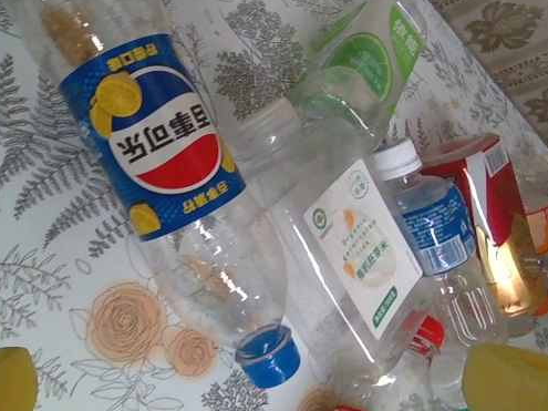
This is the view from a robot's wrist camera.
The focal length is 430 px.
### What three-part shift, in the hand's frame, reaches the Pepsi bottle located at <161, 153>?
3.5 cm to the left; 1.4 cm up; 10.0 cm forward

### Which horizontal and vertical shift centers the end effector on the green-labelled bottle located at <364, 64>?
7.3 cm to the right; 3.6 cm up

### Lateral offset direction of the white-labelled bottle located at <359, 246> relative to the TCP: left or right?
Right

### Along the approach axis only, how far from the fingertips to the green-labelled bottle located at <364, 64>?
20.3 cm

### Compute the distance along the gripper's forward axis from the finger tips to the white-labelled bottle located at <359, 246>.
14.2 cm

